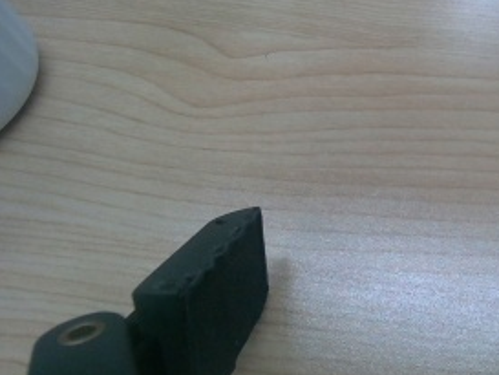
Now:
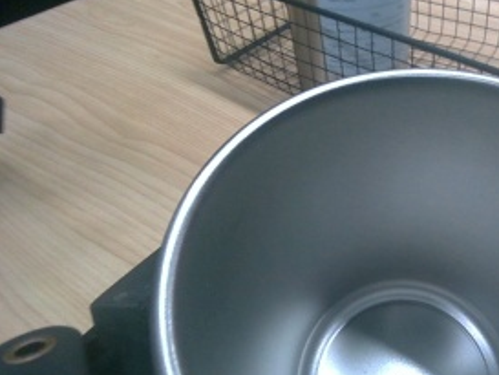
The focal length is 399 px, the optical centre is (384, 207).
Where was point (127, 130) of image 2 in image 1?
out of view
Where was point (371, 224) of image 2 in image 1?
out of view
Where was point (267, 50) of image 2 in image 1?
out of view
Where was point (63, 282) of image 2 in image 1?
out of view
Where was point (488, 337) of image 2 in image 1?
out of view
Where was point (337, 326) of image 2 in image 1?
out of view
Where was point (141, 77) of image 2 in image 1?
out of view
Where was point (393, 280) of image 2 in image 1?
out of view
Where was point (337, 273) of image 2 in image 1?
out of view
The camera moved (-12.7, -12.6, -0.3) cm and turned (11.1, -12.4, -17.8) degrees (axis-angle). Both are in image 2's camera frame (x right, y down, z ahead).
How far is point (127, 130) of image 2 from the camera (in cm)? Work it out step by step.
In image 1: out of view, so can't triangulate
Estimated depth ≈ 29.0 cm
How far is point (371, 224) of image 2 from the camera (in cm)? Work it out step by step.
In image 1: out of view, so can't triangulate
Estimated depth ≈ 10.4 cm
